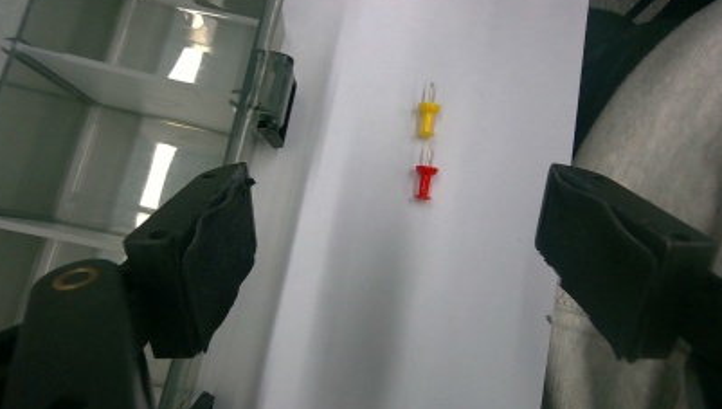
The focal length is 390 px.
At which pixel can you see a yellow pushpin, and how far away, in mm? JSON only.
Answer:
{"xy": [427, 119], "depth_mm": 157}

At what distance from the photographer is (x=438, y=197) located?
15.9cm

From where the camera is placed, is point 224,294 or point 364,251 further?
point 364,251

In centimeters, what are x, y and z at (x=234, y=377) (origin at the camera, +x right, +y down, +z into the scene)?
(-4.6, 6.3, 14.3)

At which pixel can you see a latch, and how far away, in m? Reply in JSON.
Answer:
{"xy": [278, 101], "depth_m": 0.126}

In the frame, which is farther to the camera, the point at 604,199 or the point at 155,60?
the point at 155,60

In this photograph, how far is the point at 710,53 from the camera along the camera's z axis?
198mm

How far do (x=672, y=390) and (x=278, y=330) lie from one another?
19.4 cm

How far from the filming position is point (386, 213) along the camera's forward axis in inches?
6.14

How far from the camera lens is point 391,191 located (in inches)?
6.19

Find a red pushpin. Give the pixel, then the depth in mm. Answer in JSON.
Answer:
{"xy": [425, 182], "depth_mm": 154}

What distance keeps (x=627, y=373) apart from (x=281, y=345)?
0.172 m

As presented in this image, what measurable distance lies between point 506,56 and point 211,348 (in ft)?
0.558

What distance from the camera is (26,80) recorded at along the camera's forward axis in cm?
11.6

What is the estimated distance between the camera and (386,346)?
5.89 inches

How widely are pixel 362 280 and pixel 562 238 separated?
8.1 centimetres

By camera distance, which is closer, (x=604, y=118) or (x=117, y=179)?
(x=117, y=179)

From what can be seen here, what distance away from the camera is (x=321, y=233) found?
15.2cm

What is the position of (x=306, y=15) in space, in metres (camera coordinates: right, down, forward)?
(-0.023, -0.079, 0.163)

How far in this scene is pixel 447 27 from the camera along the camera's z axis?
0.169 m
